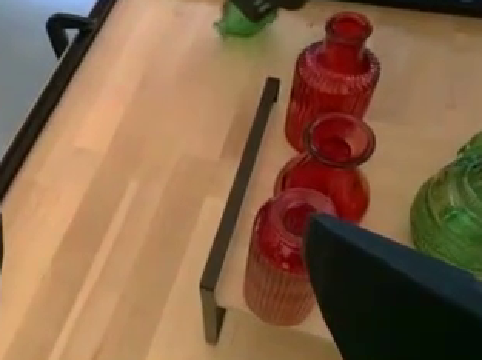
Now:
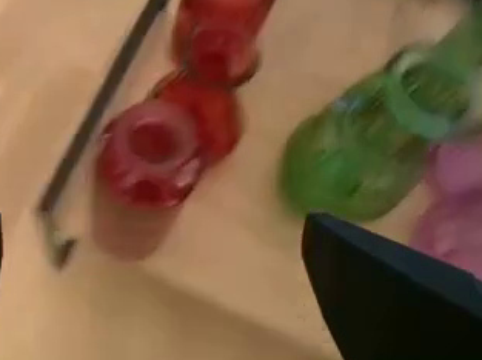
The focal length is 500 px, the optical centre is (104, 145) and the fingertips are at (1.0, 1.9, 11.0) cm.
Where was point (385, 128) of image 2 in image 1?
out of view
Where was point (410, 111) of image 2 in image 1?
out of view
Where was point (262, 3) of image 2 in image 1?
[366, 89]
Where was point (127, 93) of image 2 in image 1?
[257, 174]
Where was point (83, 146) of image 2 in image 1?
[230, 227]
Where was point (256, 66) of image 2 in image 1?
[373, 144]
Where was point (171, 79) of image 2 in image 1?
[297, 162]
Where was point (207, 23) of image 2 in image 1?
[320, 115]
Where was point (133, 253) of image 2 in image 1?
[291, 317]
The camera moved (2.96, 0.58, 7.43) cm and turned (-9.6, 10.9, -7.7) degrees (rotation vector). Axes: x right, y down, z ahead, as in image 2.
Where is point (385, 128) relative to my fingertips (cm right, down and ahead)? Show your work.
Match in image 1: out of view, so can't triangulate
Depth by eye ≈ 24.2 cm
Right of the camera = (x − centre x) × depth ÷ focal length = (385 − 104) × 24.2 ÷ 500 = 13.6 cm
Down from the camera = (y − centre y) × depth ÷ focal length = (128 − 145) × 24.2 ÷ 500 = -0.8 cm
From the fingertips = (right, down, depth) − fingertips = (13.6, -0.8, 24.2) − (1.0, 1.9, 11.0) = (12.6, -2.7, 13.2) cm
Between the fingers? no
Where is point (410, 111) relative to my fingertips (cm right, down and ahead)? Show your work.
Match in image 1: out of view, so can't triangulate
Depth by eye ≈ 23.0 cm
Right of the camera = (x − centre x) × depth ÷ focal length = (410 − 104) × 23.0 ÷ 500 = 14.1 cm
Down from the camera = (y − centre y) × depth ÷ focal length = (111 − 145) × 23.0 ÷ 500 = -1.6 cm
From the fingertips = (right, down, depth) − fingertips = (14.1, -1.6, 23.0) − (1.0, 1.9, 11.0) = (13.1, -3.5, 12.0) cm
Between the fingers? no
